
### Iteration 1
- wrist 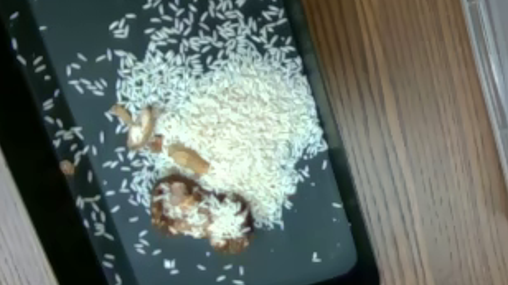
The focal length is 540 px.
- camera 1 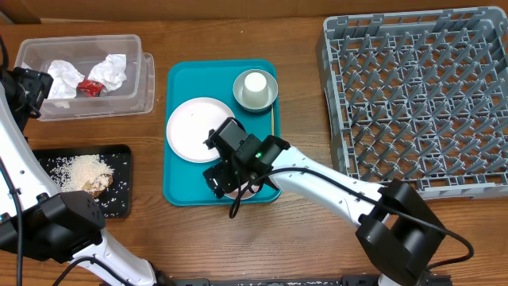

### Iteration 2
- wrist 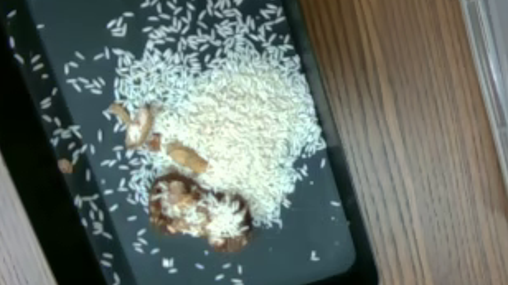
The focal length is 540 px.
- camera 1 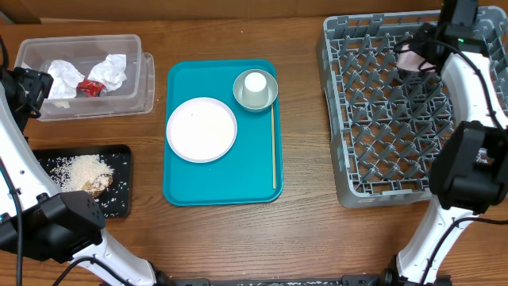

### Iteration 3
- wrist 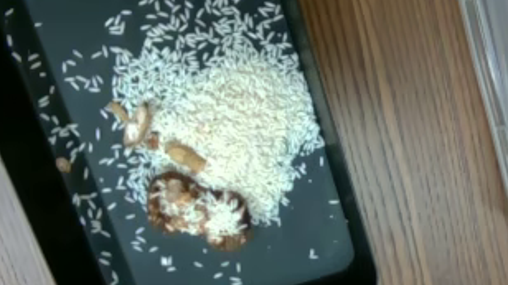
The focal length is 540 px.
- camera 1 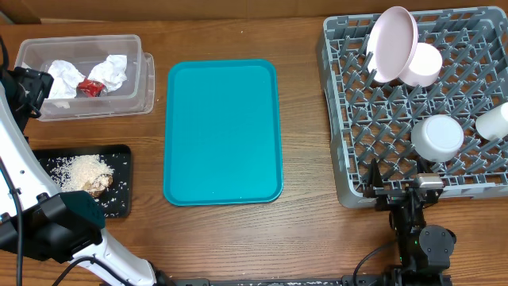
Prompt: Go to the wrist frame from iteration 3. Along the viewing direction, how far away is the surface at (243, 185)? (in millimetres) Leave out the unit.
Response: 344

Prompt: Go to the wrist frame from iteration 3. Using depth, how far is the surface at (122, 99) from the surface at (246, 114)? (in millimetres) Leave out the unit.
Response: 77

